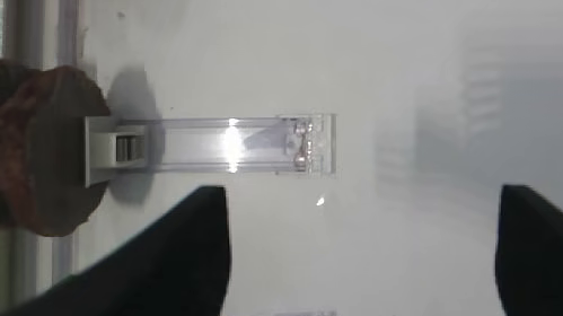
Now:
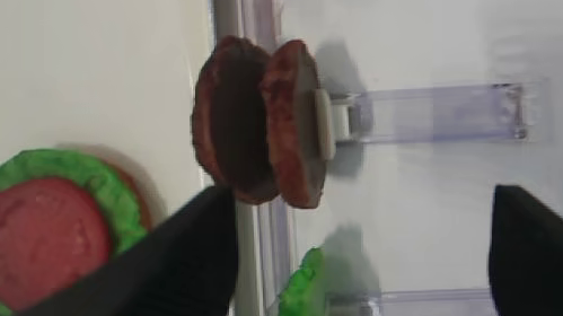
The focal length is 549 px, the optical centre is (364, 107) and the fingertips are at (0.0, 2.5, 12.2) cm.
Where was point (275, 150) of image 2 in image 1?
[5, 178]
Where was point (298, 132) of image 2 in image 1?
[32, 161]
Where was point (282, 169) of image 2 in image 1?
[13, 197]
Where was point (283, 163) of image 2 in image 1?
[13, 190]
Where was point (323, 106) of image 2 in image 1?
[85, 134]
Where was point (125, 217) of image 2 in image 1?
out of view
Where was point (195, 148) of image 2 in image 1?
out of view
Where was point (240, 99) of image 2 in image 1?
out of view
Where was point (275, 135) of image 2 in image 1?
[4, 163]
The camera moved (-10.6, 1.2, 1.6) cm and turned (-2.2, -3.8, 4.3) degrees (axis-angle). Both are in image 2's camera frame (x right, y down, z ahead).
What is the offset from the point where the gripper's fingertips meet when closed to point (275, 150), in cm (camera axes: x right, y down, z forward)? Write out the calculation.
Same point in image 1: (5, 178)
Lens distortion: small
Without the rotation = (5, 178) rotated by (2.2, 3.8, -4.3) degrees = (62, 178)
Parallax in x = 62 - 275 = -213 px
Pixels from centre = 62 - 364 = -302 px
Depth = (focal length · move right - pixels from centre · move ahead) / parallax = (549 · (-10.6) - (-302) · 1.6) / (-213) = (-5819.4 - (-483.2)) / (-213) = -5336.2 / (-213) = 25.1 cm
Right of the camera = (x - centre x) · depth / focal length = (275 - 364) · 25.1 / 549 = -4.1 cm
Down from the camera = (y - centre y) · depth / focal length = (150 - 107) · 25.1 / 549 = 2.0 cm
From the fingertips = (right, down, depth) - fingertips = (-4.1, 2.0, 25.1) - (0.0, 2.5, 12.2) = (-4.1, -0.5, 12.9) cm
Between the fingers? no
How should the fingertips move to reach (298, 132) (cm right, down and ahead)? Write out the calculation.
Same point in image 1: (32, 161)
Lens distortion: small
Without the rotation = (32, 161) rotated by (2.2, 3.8, -4.3) degrees = (85, 161)
Parallax in x = 85 - 298 = -213 px
Pixels from centre = 85 - 364 = -279 px
Depth = (focal length · move right - pixels from centre · move ahead) / parallax = (549 · (-10.6) - (-279) · 1.6) / (-213) = (-5819.4 - (-446.4)) / (-213) = -5373 / (-213) = 25.2 cm
Right of the camera = (x - centre x) · depth / focal length = (298 - 364) · 25.2 / 549 = -3.0 cm
Down from the camera = (y - centre y) · depth / focal length = (132 - 107) · 25.2 / 549 = 1.1 cm
From the fingertips = (right, down, depth) - fingertips = (-3.0, 1.1, 25.2) - (0.0, 2.5, 12.2) = (-3.0, -1.4, 13.0) cm
Between the fingers? no
